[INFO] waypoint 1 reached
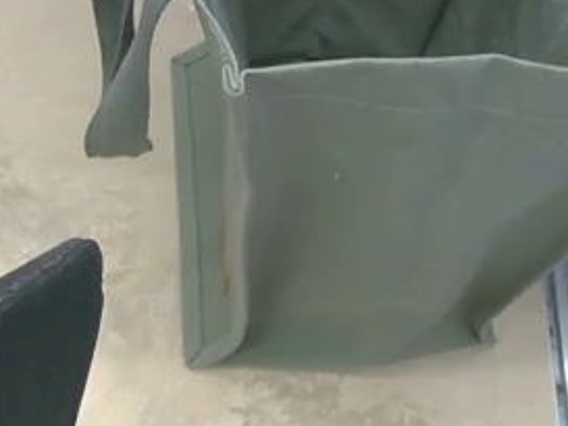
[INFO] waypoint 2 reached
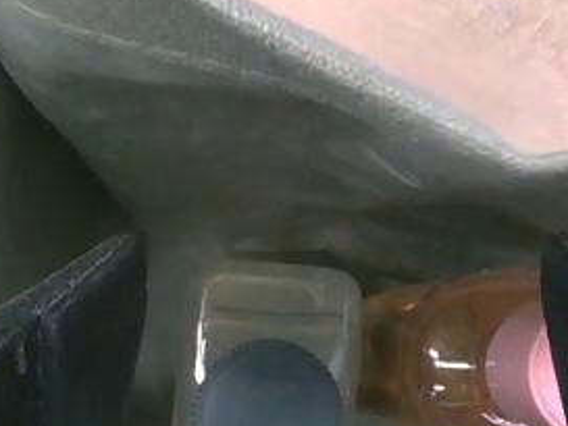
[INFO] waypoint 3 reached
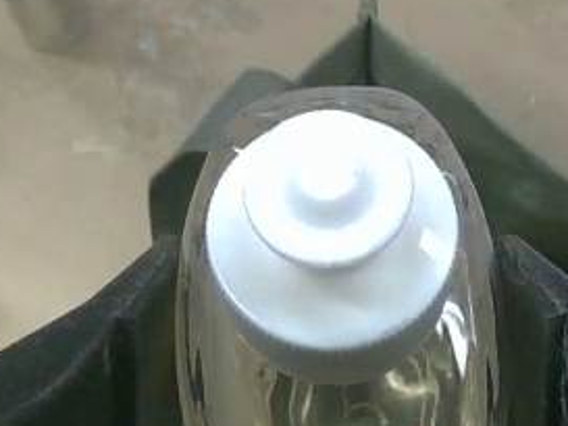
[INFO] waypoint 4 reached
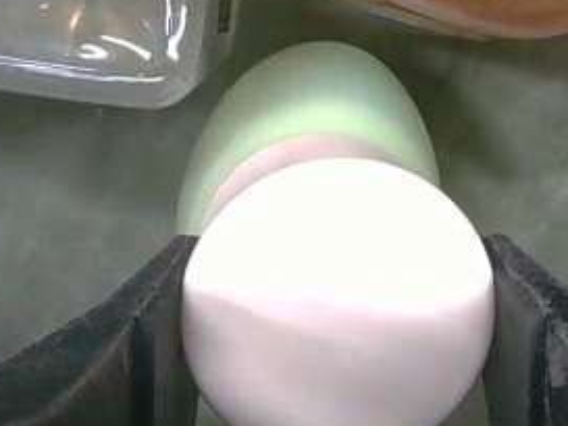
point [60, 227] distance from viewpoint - 30.6 centimetres
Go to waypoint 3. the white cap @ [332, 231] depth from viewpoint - 9.5 centimetres
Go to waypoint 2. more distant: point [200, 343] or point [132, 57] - point [200, 343]
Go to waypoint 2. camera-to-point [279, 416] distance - 19.3 centimetres
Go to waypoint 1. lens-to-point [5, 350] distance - 11.2 centimetres
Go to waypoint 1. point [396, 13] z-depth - 59.9 centimetres
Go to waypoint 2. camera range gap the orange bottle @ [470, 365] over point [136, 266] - 5.5 centimetres
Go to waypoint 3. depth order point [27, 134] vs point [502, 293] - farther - point [27, 134]
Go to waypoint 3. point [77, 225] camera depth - 58.3 centimetres
